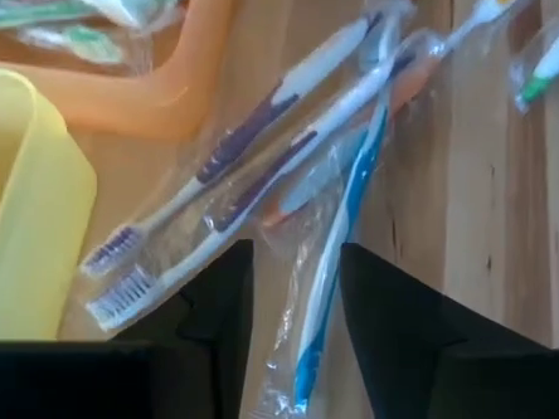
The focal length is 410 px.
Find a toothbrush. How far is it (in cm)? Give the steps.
Location: (116, 251)
Edge pixels: (90, 275), (376, 11)
Apparent span = sqrt((376 - 90)**2 + (275 - 11)**2) = 389 px
Real span ~ 18.3 cm
Depth = focal length * real span / apparent span = 410 * 18.3 / 389 = 19.3 cm
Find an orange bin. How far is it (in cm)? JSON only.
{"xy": [152, 105], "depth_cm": 16.1}
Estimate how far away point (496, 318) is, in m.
0.169
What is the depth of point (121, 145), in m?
0.206
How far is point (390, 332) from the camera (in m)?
0.074
